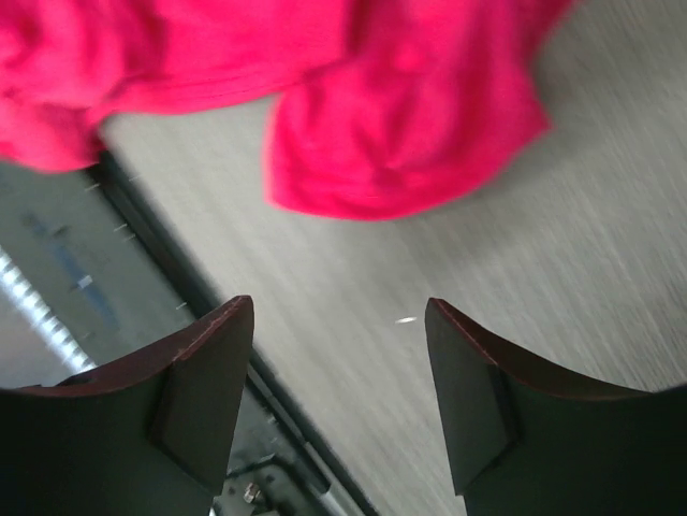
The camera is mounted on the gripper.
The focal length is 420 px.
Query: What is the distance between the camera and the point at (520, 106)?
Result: 16.4 cm.
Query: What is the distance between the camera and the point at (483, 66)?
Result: 16.1 cm.
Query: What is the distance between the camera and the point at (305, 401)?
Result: 27.7 cm.
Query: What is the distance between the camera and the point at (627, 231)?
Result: 18.9 cm.
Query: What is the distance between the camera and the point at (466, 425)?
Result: 10.1 cm.
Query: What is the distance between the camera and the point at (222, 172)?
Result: 23.2 cm.
